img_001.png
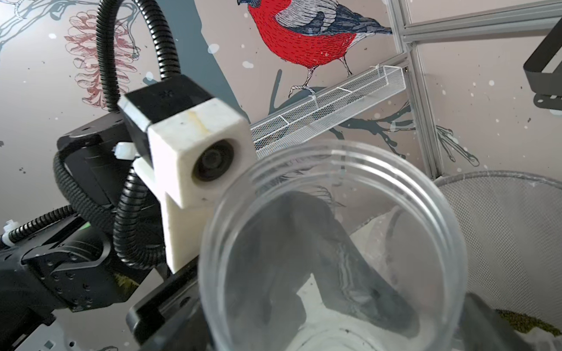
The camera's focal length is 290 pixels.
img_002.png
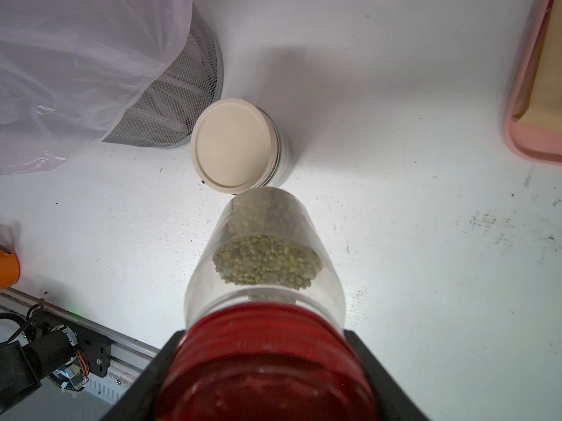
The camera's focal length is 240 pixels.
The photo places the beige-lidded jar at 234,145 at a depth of 209 millimeters.
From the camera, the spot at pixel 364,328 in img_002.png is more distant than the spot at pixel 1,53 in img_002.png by 215 millimeters.
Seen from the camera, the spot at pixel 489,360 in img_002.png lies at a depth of 290 millimeters.
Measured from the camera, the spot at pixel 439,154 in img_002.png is 279 millimeters away.
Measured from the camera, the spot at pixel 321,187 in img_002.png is 310 millimeters away.
